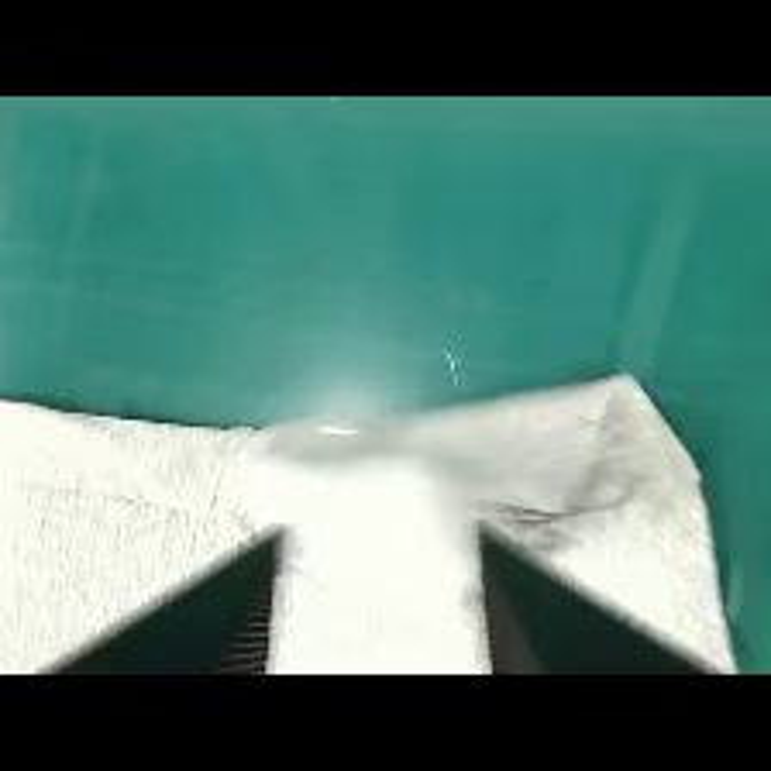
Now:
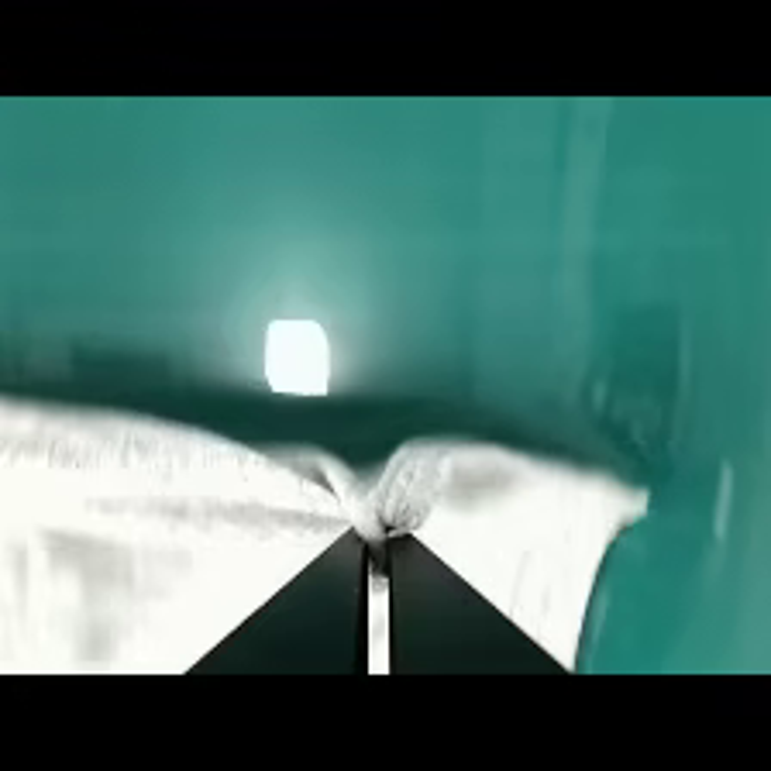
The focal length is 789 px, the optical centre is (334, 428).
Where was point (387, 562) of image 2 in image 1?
on the gripper
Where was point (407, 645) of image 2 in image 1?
on the gripper
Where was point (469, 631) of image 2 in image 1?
on the gripper
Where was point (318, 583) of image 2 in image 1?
on the gripper
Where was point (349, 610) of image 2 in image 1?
on the gripper
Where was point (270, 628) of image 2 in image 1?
on the gripper
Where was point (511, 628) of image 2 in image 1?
on the gripper
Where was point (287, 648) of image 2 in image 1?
on the gripper
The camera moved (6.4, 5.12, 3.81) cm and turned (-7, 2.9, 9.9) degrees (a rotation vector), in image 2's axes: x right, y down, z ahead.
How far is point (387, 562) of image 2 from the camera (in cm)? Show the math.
In image 1: it moves with the camera, so can't triangulate
Depth by eye ≈ 14.8 cm
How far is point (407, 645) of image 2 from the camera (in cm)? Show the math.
In image 1: it moves with the camera, so can't triangulate
Depth by eye ≈ 12.6 cm
